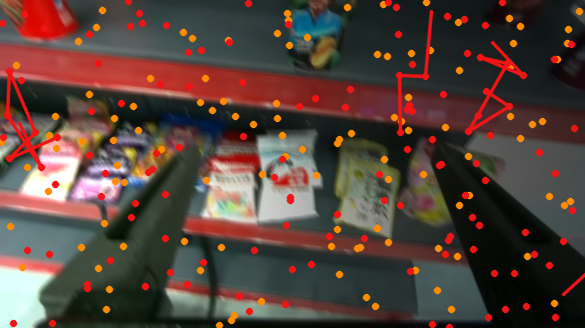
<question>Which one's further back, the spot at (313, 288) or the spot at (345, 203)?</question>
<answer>The spot at (313, 288)</answer>
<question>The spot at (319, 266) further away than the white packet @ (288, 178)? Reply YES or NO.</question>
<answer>YES</answer>
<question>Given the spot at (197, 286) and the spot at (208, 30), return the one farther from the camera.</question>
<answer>The spot at (197, 286)</answer>
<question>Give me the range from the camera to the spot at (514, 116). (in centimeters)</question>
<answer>36.7 centimeters</answer>
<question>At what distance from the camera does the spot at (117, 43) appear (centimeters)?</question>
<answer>38.1 centimeters</answer>
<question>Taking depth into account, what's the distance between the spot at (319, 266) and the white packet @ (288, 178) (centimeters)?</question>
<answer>45.3 centimeters</answer>
